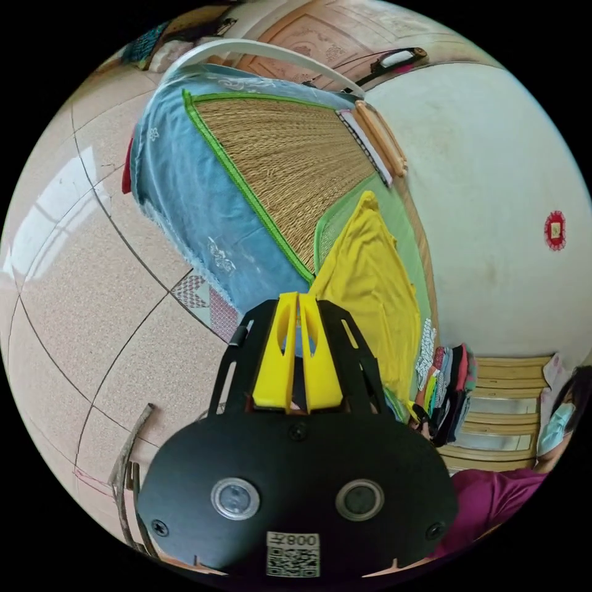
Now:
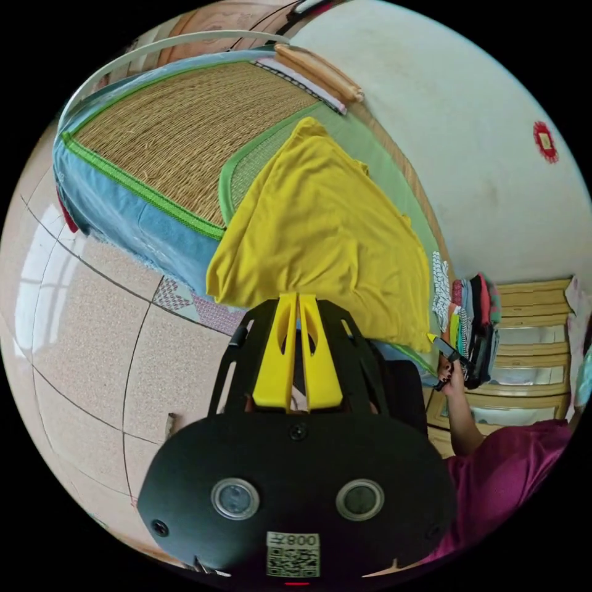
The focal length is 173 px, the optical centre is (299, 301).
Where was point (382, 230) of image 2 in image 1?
[395, 296]
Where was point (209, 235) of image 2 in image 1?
[303, 275]
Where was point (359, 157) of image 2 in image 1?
[392, 231]
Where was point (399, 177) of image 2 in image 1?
[415, 250]
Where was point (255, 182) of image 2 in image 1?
[335, 244]
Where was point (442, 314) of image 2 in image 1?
[422, 374]
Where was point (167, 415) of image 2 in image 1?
[146, 404]
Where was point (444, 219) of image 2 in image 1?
[442, 289]
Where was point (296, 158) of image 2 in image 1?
[359, 230]
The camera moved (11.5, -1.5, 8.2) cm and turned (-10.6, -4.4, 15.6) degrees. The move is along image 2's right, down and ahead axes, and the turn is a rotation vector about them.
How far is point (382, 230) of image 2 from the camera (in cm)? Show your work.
In image 1: (395, 296)
Lens distortion: too large to triangulate
Estimated depth ≈ 39.7 cm
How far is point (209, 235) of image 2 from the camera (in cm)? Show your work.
In image 1: (303, 275)
Lens distortion: too large to triangulate
Estimated depth ≈ 18.1 cm
